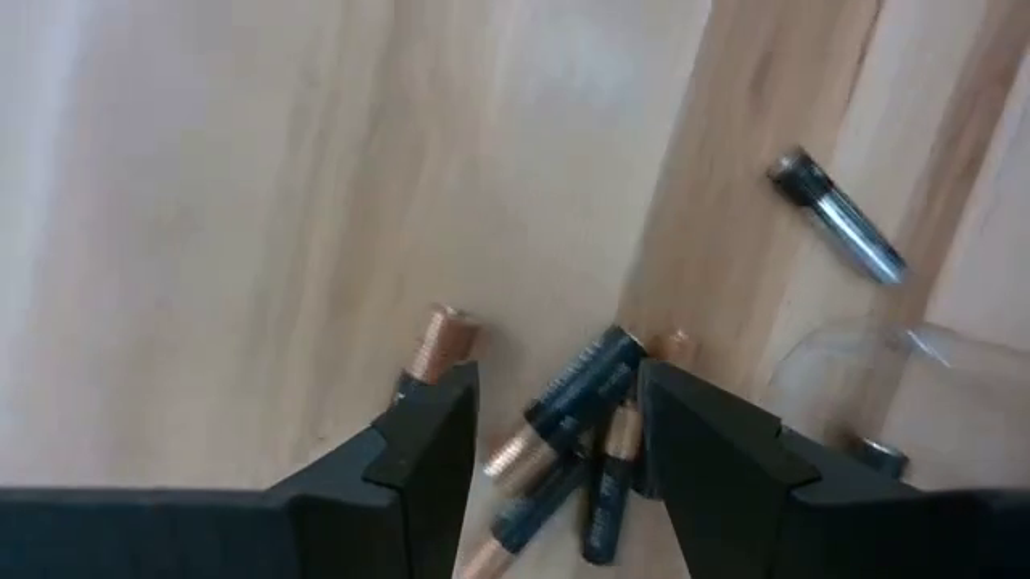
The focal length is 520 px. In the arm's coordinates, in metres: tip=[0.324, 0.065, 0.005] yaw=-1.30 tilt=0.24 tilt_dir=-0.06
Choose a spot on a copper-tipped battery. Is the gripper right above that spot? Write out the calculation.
Copper-tipped battery: pixel (588, 388)
Spot straight below the gripper: (551, 358)
Gap right in the image ≈ 0.008 m
Gap up in the image ≈ -0.005 m
Image right, in the arm's axes = (cos(yaw), sin(yaw)) = (cos(-1.30), sin(-1.30)) = (0.267, -0.964)
Image up, in the arm's axes = (-sin(yaw), cos(yaw)) = (0.964, 0.267)
Move = gap right × image right + gap up × image up = 0.008 × (0.267, -0.964) + (-0.005) × (0.964, 0.267) = (-0.003, -0.009) m
Target = tip + move = (0.324, 0.065) + (-0.003, -0.009) = (0.321, 0.056) m
Distance to move = √((-0.003)² + (-0.009)²) = 0.009 m
Lined up (within 0.02 m)? 0.009 < 0.02, so yes
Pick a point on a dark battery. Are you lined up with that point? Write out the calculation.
Dark battery: pixel (609, 489)
Spot straight below the gripper: (551, 358)
Gap right in the image ≈ 0.014 m
Gap up in the image ≈ -0.033 m
Image right, in the arm's axes = (cos(yaw), sin(yaw)) = (cos(-1.30), sin(-1.30)) = (0.267, -0.964)
Image up, in the arm's axes = (-sin(yaw), cos(yaw)) = (0.964, 0.267)
Move = gap right × image right + gap up × image up = 0.014 × (0.267, -0.964) + (-0.033) × (0.964, 0.267) = (-0.028, -0.022) m
Target = tip + move = (0.324, 0.065) + (-0.028, -0.022) = (0.296, 0.043) m
Distance to move = √((-0.028)² + (-0.022)²) = 0.036 m
Lined up (within 0.02 m)? 0.036 ≥ 0.02, so no
